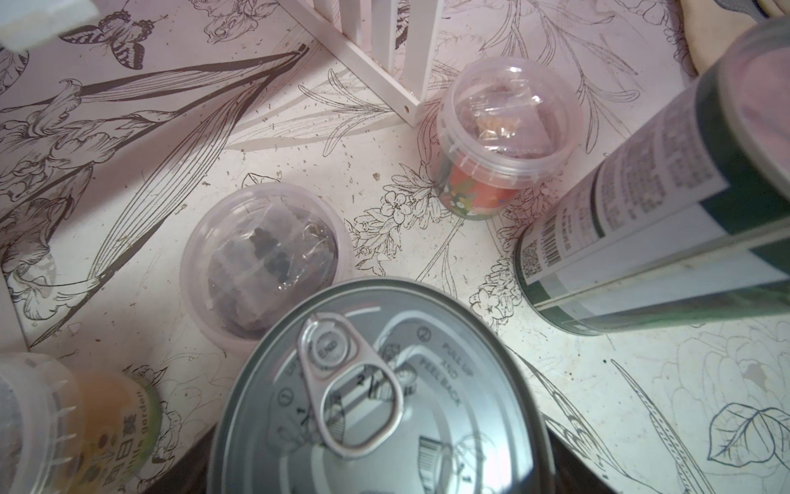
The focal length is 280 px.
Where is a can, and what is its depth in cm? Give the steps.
Location: (382, 355)
Endpoints: (234, 385), (526, 385)
Apparent span = 526 - 234 = 292 px
Actual span ≈ 7.0 cm
Depth = focal length · actual span / apparent span = 280 · 7.0 / 292 = 6.7 cm
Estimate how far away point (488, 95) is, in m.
0.147
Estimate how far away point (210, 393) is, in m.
0.153
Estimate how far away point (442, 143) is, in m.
0.144
